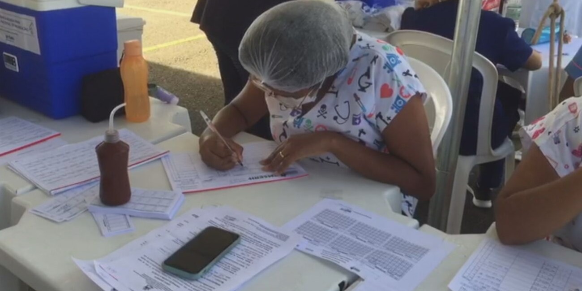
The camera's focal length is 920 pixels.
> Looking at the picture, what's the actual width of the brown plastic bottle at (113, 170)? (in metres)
Looks like 0.06 m.
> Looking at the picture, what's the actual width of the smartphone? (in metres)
My estimate is 0.07 m.
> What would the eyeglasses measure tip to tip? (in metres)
Around 0.14 m long.
